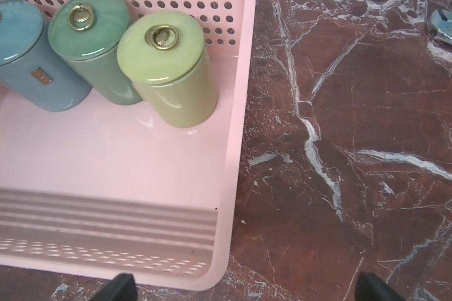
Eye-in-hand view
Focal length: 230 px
To line up with the gripper, the pink basket at column 89, row 190 must be moved to the right in this image.
The pink basket at column 89, row 190 is the target; the vertical direction the blue canister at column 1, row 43 needs to travel in the image is down.
Since the blue canister won't move, the pink basket at column 89, row 190 must go to the left in the image to meet it.
